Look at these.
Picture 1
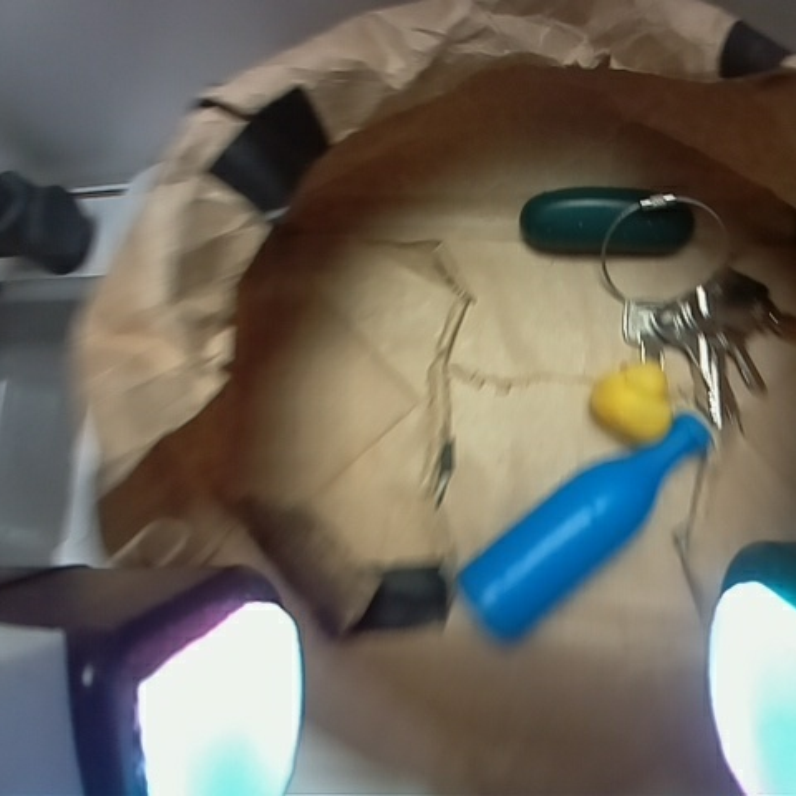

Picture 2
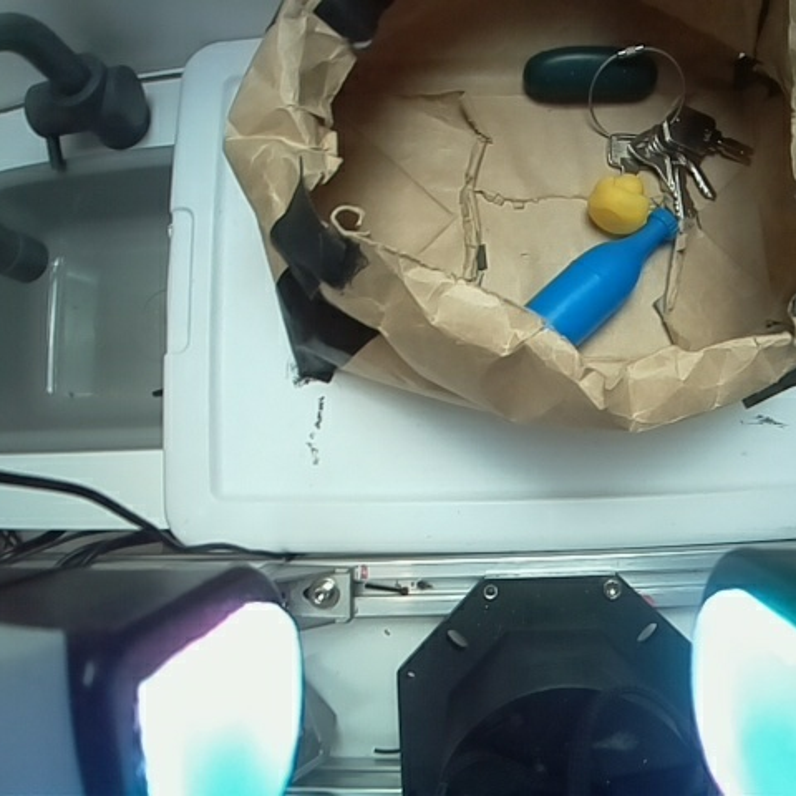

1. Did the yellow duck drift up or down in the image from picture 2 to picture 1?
down
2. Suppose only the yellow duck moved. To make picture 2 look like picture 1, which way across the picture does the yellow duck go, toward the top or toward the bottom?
toward the bottom
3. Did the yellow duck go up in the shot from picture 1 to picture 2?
yes
